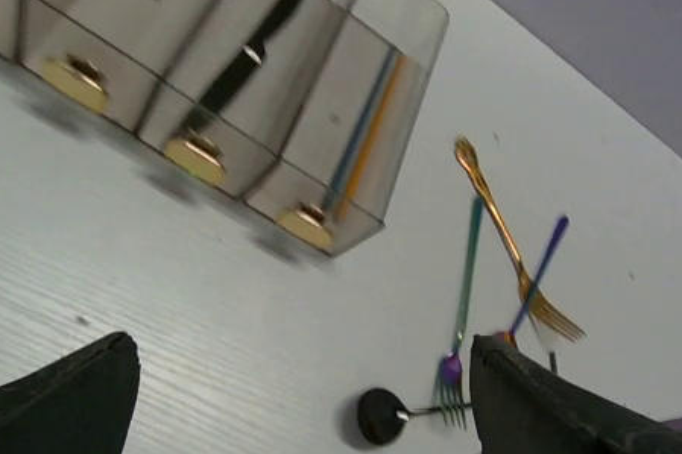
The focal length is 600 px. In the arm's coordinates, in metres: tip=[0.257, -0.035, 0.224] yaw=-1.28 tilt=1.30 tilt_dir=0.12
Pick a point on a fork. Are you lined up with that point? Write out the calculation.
Fork: pixel (541, 308)
Where the gripper would land if lowered vertically: (107, 433)
Gap right in the image ≈ 0.350 m
Gap up in the image ≈ 0.127 m
Image right, in the arm's axes = (cos(yaw), sin(yaw)) = (cos(-1.28), sin(-1.28)) = (0.287, -0.958)
Image up, in the arm's axes = (-sin(yaw), cos(yaw)) = (0.958, 0.287)
Move = gap right · image right + gap up · image up = 0.350 · (0.287, -0.958) + 0.127 · (0.958, 0.287) = (0.222, -0.299) m
Target = tip + move = (0.257, -0.035) + (0.222, -0.299) = (0.479, -0.334) m
Distance to move = √(0.222² + (-0.299)²) = 0.372 m
Lined up (within 0.02 m)? 0.372 ≥ 0.02, so no
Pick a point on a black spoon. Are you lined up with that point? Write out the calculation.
Black spoon: pixel (383, 415)
Where the gripper would land if lowered vertically: (107, 433)
Gap right in the image ≈ 0.169 m
Gap up in the image ≈ 0.019 m
Image right, in the arm's axes = (cos(yaw), sin(yaw)) = (cos(-1.28), sin(-1.28)) = (0.287, -0.958)
Image up, in the arm's axes = (-sin(yaw), cos(yaw)) = (0.958, 0.287)
Move = gap right · image right + gap up · image up = 0.169 · (0.287, -0.958) + 0.019 · (0.958, 0.287) = (0.067, -0.156) m
Target = tip + move = (0.257, -0.035) + (0.067, -0.156) = (0.324, -0.191) m
Distance to move = √(0.067² + (-0.156)²) = 0.170 m
Lined up (within 0.02 m)? 0.170 ≥ 0.02, so no
